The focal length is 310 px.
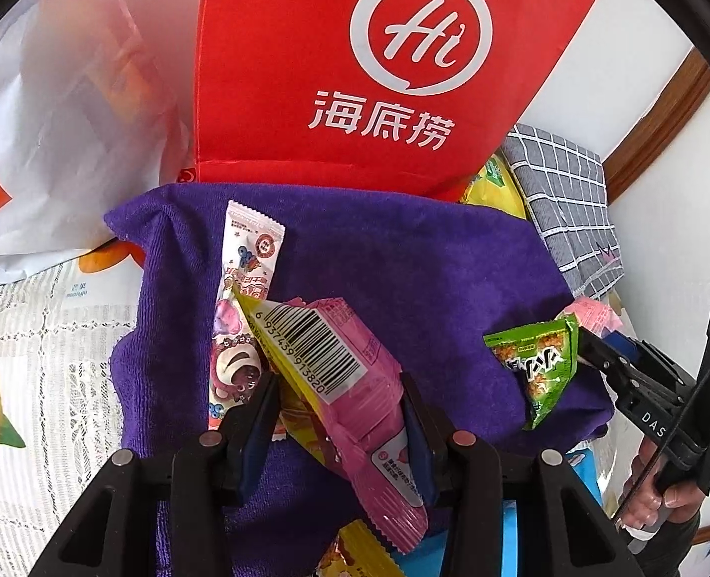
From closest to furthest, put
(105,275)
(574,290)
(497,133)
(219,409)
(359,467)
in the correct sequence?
1. (359,467)
2. (219,409)
3. (105,275)
4. (497,133)
5. (574,290)

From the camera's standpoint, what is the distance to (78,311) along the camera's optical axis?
0.13m

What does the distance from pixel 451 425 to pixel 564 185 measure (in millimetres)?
399

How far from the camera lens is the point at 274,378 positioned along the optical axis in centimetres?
10.1

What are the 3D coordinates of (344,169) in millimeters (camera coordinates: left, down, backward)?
(6, -80, -196)

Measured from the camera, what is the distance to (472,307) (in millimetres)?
227

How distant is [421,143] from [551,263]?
0.18 meters

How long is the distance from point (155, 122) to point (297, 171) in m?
0.10

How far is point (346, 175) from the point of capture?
0.20 metres

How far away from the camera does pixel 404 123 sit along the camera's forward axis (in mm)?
173

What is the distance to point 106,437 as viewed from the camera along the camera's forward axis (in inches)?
4.05

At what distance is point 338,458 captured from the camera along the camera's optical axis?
9.1 cm

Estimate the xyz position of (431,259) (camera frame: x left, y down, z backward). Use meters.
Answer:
(-0.060, -0.023, -0.236)

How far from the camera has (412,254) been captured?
9.10 inches

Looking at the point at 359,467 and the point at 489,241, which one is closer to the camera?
the point at 359,467

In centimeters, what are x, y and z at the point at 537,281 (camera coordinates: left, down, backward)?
(-17.3, -0.9, -25.4)

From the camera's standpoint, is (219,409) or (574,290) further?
(574,290)

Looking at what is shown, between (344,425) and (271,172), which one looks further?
(271,172)

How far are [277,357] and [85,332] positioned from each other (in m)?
0.13

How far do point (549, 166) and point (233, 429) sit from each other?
41.6cm

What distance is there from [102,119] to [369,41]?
5.49 inches

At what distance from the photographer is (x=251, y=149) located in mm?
162

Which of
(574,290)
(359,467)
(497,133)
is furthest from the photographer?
(574,290)
